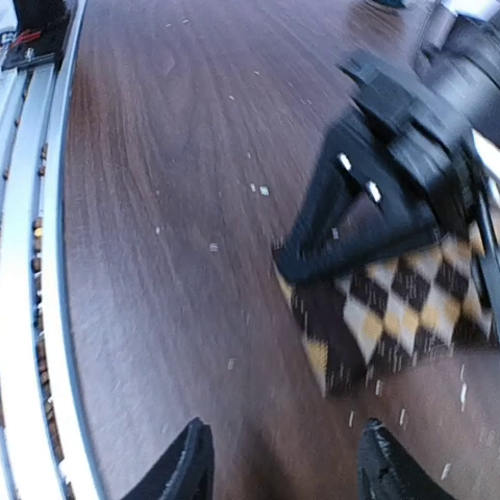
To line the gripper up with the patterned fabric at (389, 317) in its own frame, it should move 0.058 meters right and 0.022 meters down.
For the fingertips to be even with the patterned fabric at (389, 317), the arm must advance 0.092 meters.
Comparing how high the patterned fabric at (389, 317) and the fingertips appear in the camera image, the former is higher.
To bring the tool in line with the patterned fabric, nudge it right.
